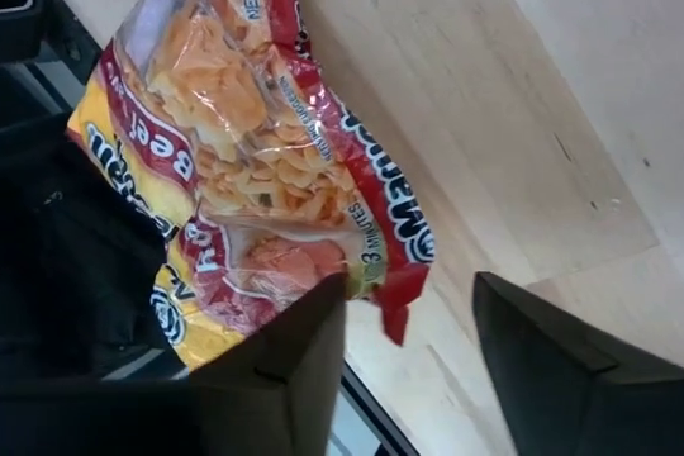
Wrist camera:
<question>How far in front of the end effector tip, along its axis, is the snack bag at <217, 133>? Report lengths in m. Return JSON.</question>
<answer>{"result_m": 0.01}</answer>
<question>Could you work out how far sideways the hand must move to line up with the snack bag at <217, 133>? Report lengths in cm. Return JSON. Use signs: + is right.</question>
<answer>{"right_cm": -5}</answer>
